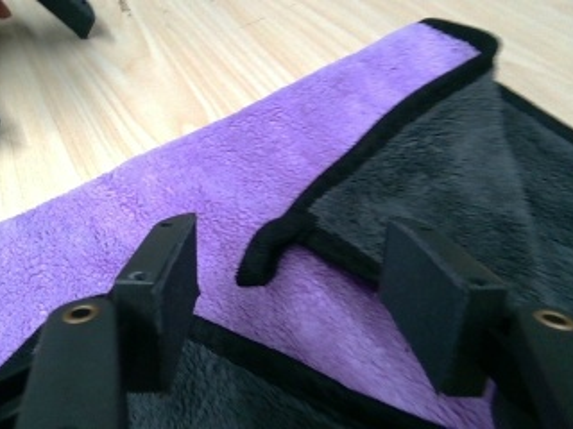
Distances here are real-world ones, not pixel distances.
Length of the straight line joining point (307, 45) and point (521, 193)?
Answer: 5.8 inches
For point (391, 68) and point (70, 265), whose distance to the camera is larger?
Answer: point (391, 68)
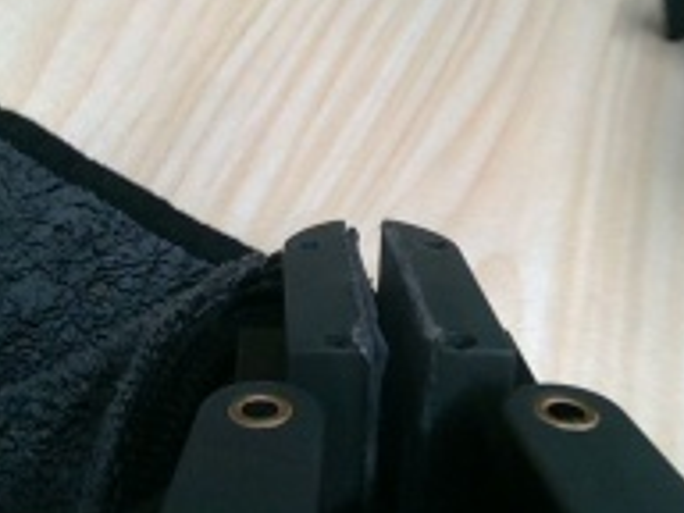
Length of the straight line joining point (525, 400) and point (415, 322)?
Answer: 0.6 inches
For point (525, 400) and point (482, 122), whose distance to the camera is larger?
Answer: point (482, 122)
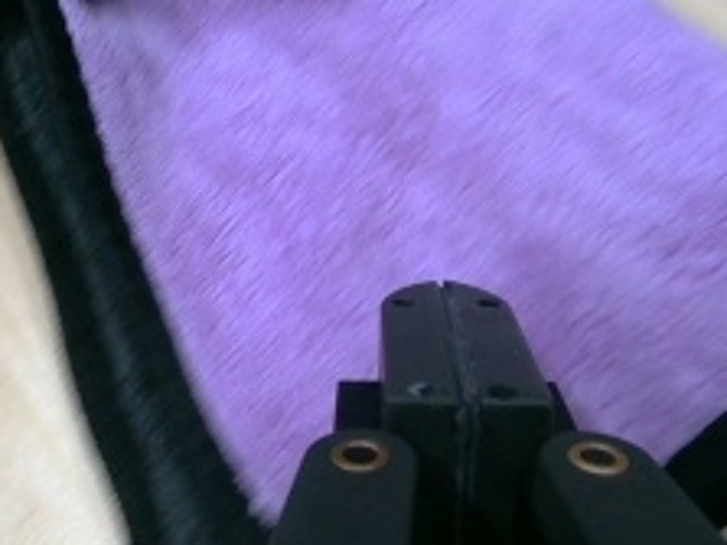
Length of the straight line joining point (295, 161) and point (242, 181)?
Answer: 0.5 inches
For point (454, 4) and point (539, 135), whose distance to the camera is larger?
Answer: point (454, 4)
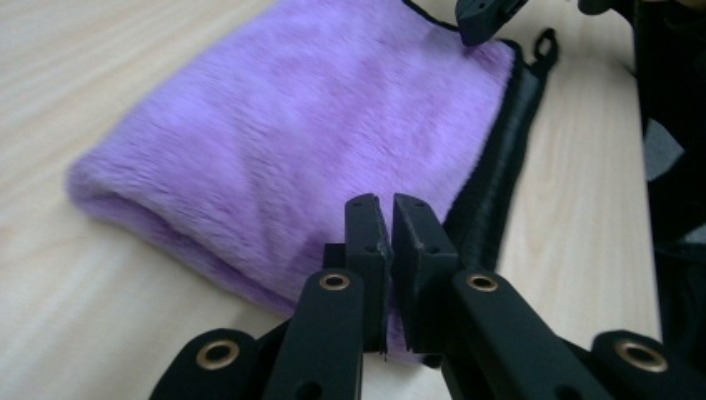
Length of the straight line joining point (595, 222) and point (621, 119)?
Answer: 4.6 inches
For point (620, 234) and point (621, 119), whose distance to the camera is larger?
Answer: point (621, 119)
